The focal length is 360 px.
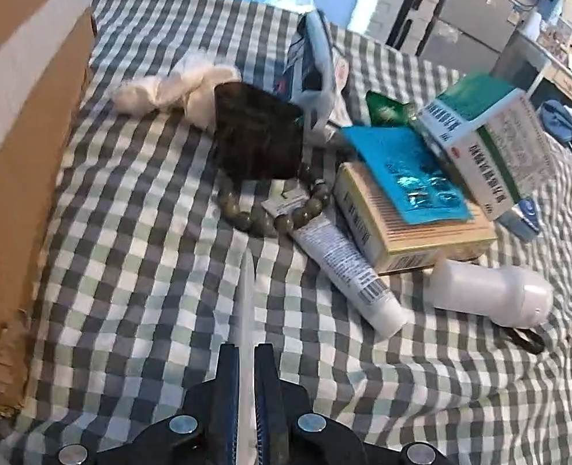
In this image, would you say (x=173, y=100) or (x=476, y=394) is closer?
(x=476, y=394)

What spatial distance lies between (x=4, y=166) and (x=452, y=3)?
173.7cm

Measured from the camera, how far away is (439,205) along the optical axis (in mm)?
212

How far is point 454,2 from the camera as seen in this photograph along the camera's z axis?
1214 millimetres

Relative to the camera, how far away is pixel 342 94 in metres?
0.30

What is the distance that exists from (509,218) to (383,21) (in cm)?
143.9

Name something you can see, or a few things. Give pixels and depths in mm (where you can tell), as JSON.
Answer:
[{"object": "green-white medicine box", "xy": [483, 140], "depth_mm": 210}, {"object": "yellow box", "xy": [403, 233], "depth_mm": 202}, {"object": "dark pouch", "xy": [258, 135], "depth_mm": 206}, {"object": "black hair tie", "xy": [527, 340]}, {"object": "thin pale ruler-like strip", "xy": [245, 296], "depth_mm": 135}, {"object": "blue blister pack", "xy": [408, 175], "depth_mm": 222}]

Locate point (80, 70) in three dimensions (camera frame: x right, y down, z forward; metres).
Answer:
(-0.129, -0.110, 0.186)

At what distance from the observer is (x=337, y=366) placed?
169 millimetres

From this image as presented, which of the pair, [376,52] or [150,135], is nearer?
[150,135]

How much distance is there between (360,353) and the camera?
0.18 m

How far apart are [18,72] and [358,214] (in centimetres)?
19.5

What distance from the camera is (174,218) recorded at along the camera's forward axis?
0.20m

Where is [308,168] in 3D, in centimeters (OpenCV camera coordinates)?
(1.6, -4.5, 24.7)

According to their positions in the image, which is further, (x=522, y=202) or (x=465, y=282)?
(x=522, y=202)

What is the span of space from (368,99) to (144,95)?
0.584 ft

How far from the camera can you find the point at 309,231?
0.698 feet

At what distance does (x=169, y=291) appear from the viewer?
170mm
